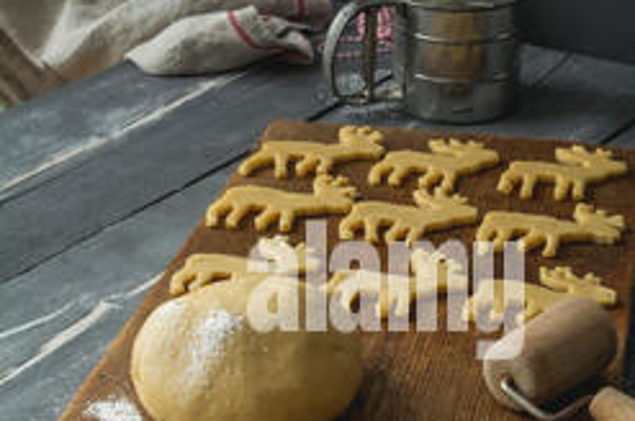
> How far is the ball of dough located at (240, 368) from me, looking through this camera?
Roughly 105.7 centimetres.
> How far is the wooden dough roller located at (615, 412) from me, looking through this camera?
Roughly 105.3 centimetres.
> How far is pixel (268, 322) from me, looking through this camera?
Roughly 107.5 centimetres.
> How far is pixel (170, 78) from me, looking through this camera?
Roughly 158.3 centimetres.
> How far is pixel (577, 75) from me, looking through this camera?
Roughly 159.0 centimetres.
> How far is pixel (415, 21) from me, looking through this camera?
Roughly 144.4 centimetres.
